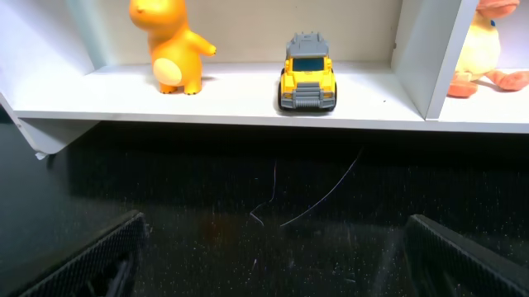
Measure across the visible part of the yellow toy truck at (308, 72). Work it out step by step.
Real size ≈ 5.3 cm
Endpoints: (282, 72), (333, 72)
Size in pixels = 333 − 282 = 51 px
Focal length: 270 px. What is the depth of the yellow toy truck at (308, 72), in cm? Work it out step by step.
Depth = focal length × real size ÷ size in pixels = 270 × 5.3 ÷ 51 = 28.1 cm
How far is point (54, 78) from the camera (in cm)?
42.6
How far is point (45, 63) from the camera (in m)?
0.409
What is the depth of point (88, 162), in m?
0.412
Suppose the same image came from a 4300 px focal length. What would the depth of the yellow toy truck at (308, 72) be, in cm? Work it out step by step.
Depth = focal length × real size ÷ size in pixels = 4300 × 5.3 ÷ 51 = 446.9 cm
